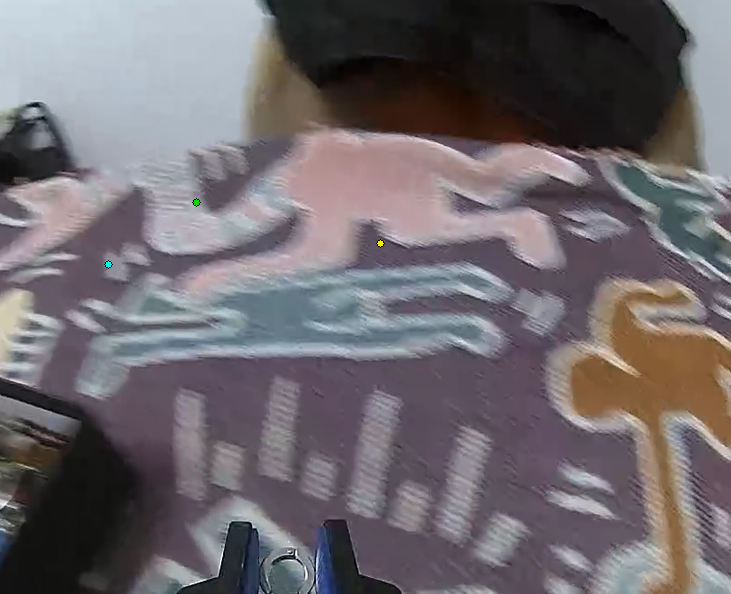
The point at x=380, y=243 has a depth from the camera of 35 cm.
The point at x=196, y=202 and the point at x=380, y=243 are 15 cm apart.
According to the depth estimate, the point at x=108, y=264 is 36 cm from the camera.
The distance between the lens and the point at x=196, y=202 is 39 cm.
